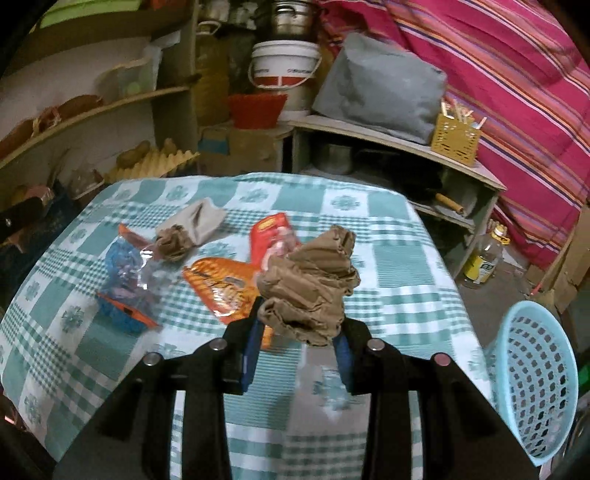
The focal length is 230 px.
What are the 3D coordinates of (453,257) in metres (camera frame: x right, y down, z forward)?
(0.651, 0.061, 0.773)

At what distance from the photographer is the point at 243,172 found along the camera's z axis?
2.390ft

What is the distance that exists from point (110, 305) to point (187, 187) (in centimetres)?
29.5

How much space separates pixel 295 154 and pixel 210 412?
31.28 inches

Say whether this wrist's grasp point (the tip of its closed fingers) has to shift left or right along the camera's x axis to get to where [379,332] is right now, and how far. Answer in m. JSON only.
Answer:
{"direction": "right", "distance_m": 0.080}

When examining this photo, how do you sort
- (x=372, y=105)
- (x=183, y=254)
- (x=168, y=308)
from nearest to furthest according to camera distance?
(x=168, y=308), (x=183, y=254), (x=372, y=105)

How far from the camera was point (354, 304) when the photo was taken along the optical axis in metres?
0.225

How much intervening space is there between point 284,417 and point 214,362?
4.61 inches

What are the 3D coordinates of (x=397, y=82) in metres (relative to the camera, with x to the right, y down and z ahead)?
(0.327, -0.516, 0.544)

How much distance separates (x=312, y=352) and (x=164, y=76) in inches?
37.50

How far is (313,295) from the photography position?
95 millimetres

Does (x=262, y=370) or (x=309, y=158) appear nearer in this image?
(x=262, y=370)

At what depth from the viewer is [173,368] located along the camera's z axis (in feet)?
0.208

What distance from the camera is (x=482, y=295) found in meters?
0.825

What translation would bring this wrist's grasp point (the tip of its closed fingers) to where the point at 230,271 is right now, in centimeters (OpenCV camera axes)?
(-7.0, -0.6, 10.1)

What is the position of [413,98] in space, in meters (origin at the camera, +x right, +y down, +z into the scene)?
(0.378, -0.461, 0.548)

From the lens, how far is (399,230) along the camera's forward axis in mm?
329

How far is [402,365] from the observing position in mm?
61

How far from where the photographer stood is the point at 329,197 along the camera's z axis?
1.301 feet

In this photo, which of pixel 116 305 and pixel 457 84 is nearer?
pixel 116 305

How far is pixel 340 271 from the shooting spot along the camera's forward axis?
10.8 centimetres

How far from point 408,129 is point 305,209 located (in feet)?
1.788

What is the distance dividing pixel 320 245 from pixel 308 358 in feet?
0.396

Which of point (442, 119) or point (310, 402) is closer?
point (310, 402)

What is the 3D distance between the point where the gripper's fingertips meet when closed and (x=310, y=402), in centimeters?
9.1

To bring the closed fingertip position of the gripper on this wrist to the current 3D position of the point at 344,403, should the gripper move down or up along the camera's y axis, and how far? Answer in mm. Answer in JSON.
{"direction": "down", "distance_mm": 91}

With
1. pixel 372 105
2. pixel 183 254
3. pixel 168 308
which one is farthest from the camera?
pixel 372 105
